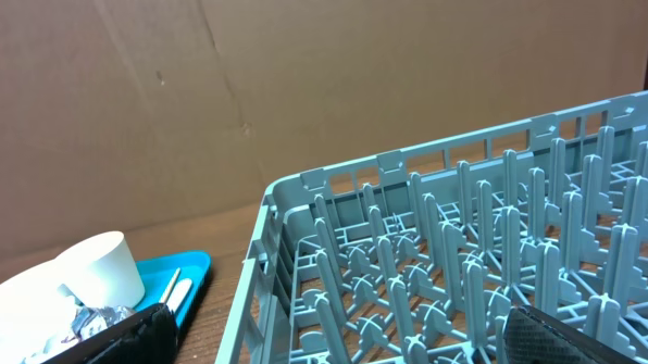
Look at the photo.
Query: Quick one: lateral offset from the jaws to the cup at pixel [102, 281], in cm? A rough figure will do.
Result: Left: 28 centimetres.
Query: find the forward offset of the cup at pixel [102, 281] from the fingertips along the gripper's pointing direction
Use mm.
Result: 251 millimetres.
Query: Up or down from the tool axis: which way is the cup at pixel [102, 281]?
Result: Down.
